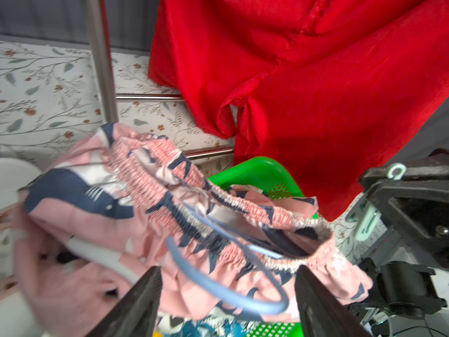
Input: Suppose a fan blew on the pink shorts at 98,204 from the side that faces the centre of the picture. Which way would it get pushed, right or left?
[1] right [2] left
Output: 2
Input: If a hand at the photo's centre retreats from the mint clothespin at 368,220, does it go left or right?
[1] left [2] right
Output: 1
Input: Suppose a fan blew on the pink shorts at 98,204 from the side that faces the centre of the picture. Which way would it get pushed, right or left?
[1] left [2] right
Output: 1
